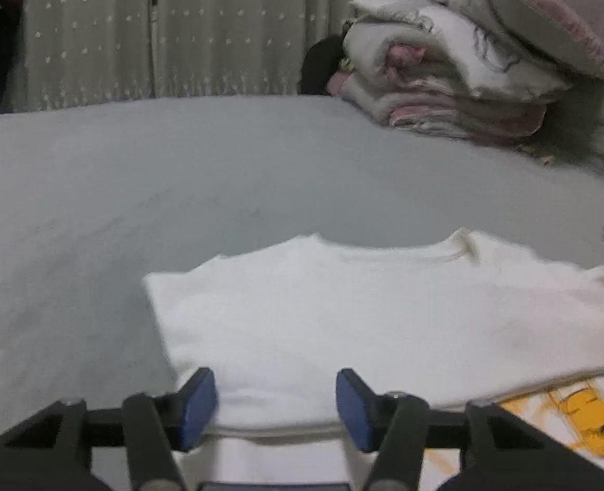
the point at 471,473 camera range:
2 inches
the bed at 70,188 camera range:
16 inches
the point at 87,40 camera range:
70 inches
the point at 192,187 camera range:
16 inches
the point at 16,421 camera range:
5 inches
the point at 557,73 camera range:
30 inches
